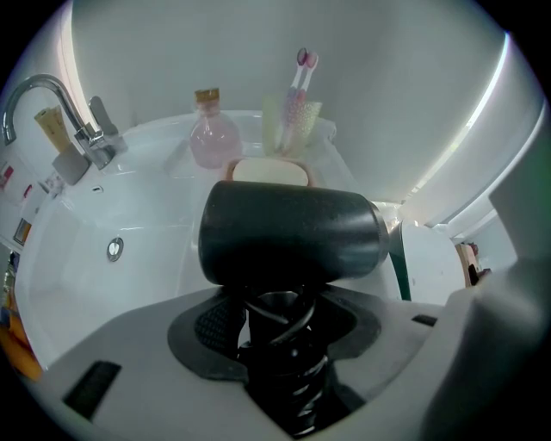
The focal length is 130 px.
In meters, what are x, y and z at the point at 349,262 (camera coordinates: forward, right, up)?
(0.082, 0.051, -0.029)

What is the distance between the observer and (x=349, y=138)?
0.358 meters

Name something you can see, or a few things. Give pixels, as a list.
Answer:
- hair dryer (292,232)
- pink bottle (213,139)

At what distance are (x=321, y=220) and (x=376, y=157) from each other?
1.817ft

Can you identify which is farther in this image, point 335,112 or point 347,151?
point 347,151

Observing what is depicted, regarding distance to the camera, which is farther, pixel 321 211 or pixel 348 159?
pixel 348 159

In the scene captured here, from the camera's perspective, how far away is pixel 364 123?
0.308 meters

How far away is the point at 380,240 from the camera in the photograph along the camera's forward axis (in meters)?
0.085

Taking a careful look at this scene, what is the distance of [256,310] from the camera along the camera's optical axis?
0.083 meters

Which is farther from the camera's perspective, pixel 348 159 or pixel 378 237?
pixel 348 159

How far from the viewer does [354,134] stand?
1.134 feet

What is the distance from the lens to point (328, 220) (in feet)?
0.255

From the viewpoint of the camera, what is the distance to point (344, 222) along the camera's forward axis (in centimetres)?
7.9

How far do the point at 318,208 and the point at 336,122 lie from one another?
40.9 cm

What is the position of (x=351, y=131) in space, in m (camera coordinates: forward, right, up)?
(0.337, 0.243, 0.289)

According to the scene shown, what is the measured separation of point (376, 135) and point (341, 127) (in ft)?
0.471

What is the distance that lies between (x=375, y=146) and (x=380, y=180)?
202 mm

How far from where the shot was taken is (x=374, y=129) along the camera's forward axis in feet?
1.044
